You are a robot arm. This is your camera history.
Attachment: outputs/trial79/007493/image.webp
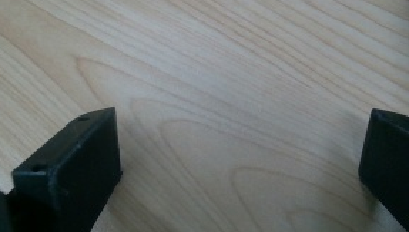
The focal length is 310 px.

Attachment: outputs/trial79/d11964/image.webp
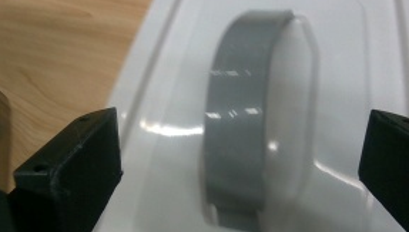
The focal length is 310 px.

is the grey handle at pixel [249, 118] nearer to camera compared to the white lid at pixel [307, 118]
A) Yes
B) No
A

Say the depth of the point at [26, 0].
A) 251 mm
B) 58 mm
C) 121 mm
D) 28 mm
A

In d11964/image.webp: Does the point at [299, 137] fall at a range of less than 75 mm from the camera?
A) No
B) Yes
A

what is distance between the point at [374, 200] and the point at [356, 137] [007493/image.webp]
21 mm

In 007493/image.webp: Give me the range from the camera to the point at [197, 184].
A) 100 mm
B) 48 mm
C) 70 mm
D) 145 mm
A

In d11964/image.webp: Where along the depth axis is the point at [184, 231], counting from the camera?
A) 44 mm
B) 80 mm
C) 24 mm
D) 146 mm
D

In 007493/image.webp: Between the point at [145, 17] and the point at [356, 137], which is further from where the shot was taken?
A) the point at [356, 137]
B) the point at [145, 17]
B

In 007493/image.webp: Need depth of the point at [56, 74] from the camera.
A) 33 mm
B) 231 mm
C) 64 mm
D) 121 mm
D

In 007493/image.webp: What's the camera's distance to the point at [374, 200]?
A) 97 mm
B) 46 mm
A

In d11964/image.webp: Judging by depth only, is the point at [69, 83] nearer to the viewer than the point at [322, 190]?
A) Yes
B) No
B

